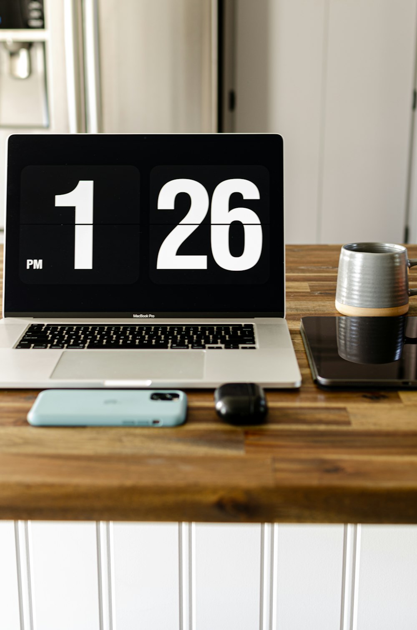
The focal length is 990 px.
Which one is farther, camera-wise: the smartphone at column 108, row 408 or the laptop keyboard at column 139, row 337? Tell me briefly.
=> I'd go with the laptop keyboard.
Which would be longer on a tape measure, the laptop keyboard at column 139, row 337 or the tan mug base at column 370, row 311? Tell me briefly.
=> The laptop keyboard is larger.
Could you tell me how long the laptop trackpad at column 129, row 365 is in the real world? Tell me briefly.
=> Somewhere around 159 mm.
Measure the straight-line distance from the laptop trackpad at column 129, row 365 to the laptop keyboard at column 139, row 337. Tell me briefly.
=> Somewhere around 86 mm.
